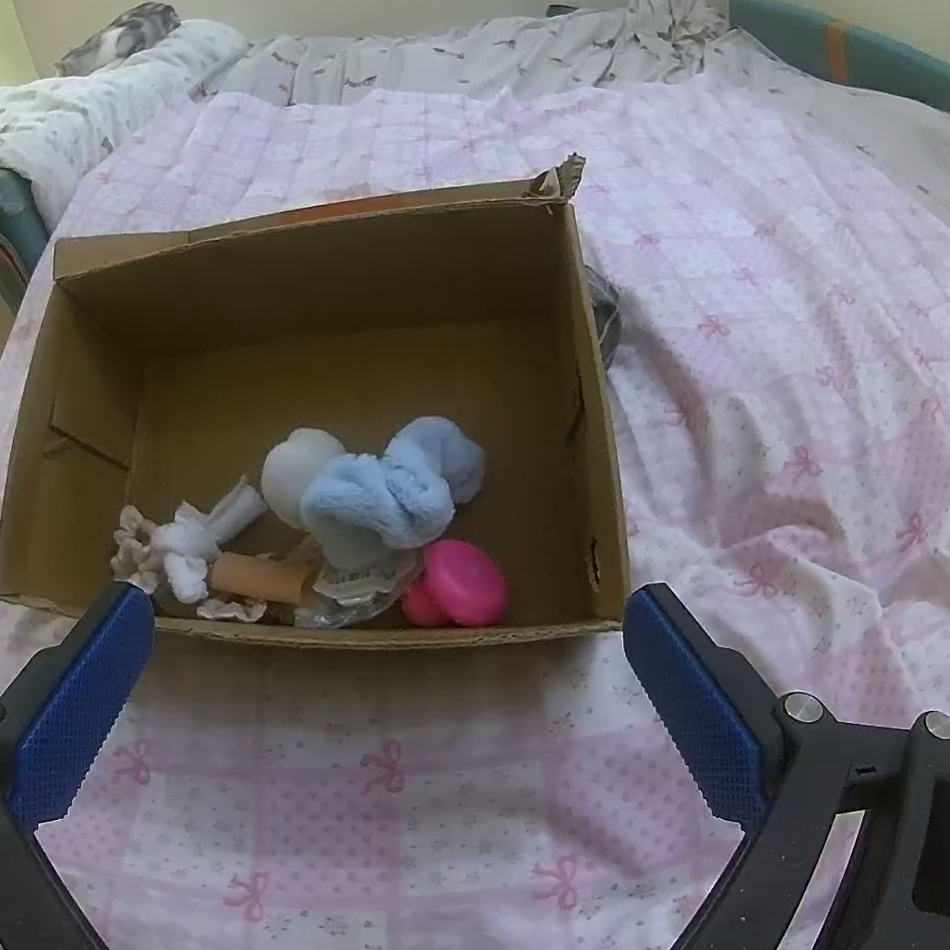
Query: In normalised coordinates running from -1 at the left edge to +1 at the right edge, is the tan roll's horizontal coordinate positive or negative?
Result: negative
Query: If this photo were rotated 180 degrees, would the tan roll end up left of centre?
Result: no
